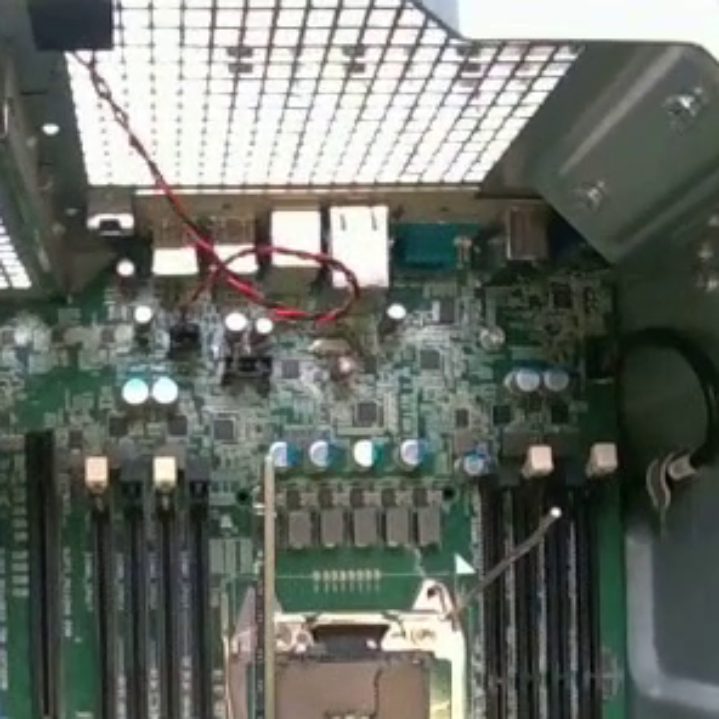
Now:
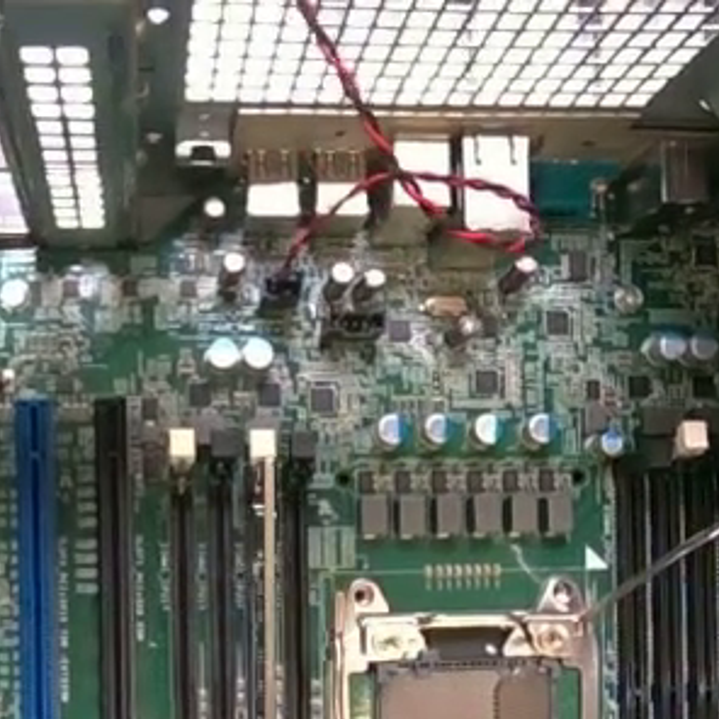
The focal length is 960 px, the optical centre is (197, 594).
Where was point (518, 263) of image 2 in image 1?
[389, 311]
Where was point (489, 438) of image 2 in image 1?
[366, 461]
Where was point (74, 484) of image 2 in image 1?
[10, 504]
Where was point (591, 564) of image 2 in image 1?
[460, 570]
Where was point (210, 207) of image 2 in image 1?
[121, 268]
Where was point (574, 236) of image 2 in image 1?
[445, 284]
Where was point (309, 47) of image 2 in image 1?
[181, 146]
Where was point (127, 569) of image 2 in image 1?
[55, 576]
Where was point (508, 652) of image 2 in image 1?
[386, 646]
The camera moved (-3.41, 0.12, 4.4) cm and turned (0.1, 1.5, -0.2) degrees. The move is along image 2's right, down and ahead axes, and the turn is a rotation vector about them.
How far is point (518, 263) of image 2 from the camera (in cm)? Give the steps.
Same point in image 1: (389, 311)
Lens distortion: small
With the camera's turn undone = (389, 311) rotated by (-0.1, -1.5, 0.2) degrees = (364, 315)
Disparity in x = 364 - 518 = -154 px
Pixels from centre = 364 - 197 = 167 px
Depth = (focal length * move right - pixels from centre * move ahead) / disparity = (960 * (-3.41) - 167 * 4.4) / (-154) = (-3273.6 - 734.8) / (-154) = -4008.4 / (-154) = 26.0 cm
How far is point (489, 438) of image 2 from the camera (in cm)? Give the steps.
Same point in image 1: (366, 461)
Lens distortion: small
With the camera's turn undone = (366, 461) rotated by (-0.1, -1.5, 0.2) degrees = (341, 464)
Disparity in x = 341 - 489 = -148 px
Pixels from centre = 341 - 197 = 144 px
Depth = (focal length * move right - pixels from centre * move ahead) / disparity = (960 * (-3.41) - 144 * 4.4) / (-148) = (-3273.6 - 633.6) / (-148) = -3907.2 / (-148) = 26.4 cm
